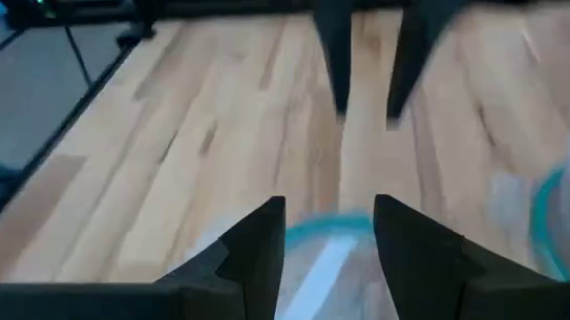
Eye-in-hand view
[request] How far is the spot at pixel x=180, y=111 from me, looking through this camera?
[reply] 400 mm
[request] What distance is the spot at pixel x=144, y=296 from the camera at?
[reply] 35 mm
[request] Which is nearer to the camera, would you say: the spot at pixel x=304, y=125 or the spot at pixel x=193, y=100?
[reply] The spot at pixel x=304, y=125
